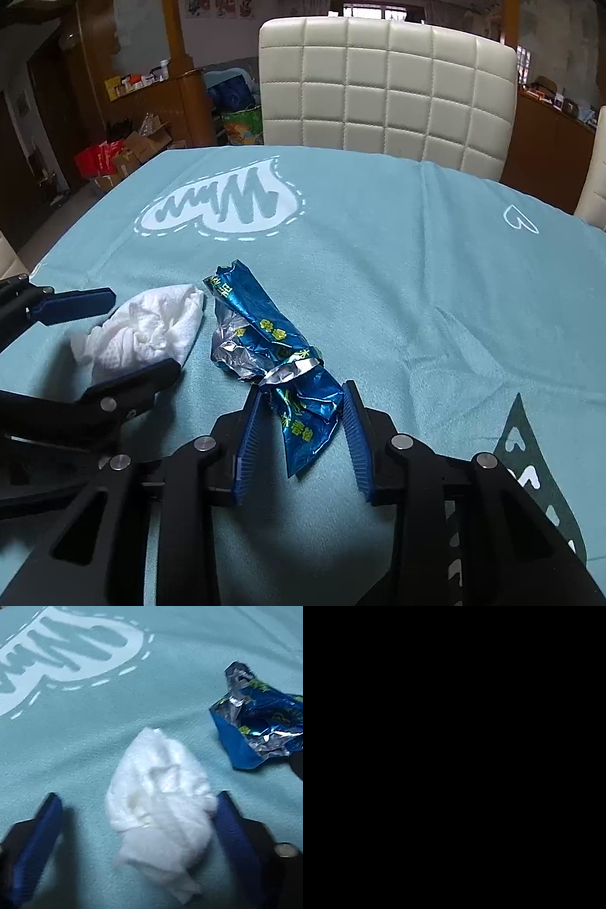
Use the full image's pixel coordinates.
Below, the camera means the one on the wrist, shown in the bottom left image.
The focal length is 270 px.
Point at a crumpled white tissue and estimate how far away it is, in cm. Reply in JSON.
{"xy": [161, 802], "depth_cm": 10.3}
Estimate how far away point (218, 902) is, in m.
0.10
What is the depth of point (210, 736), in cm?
14.4
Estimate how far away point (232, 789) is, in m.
0.12
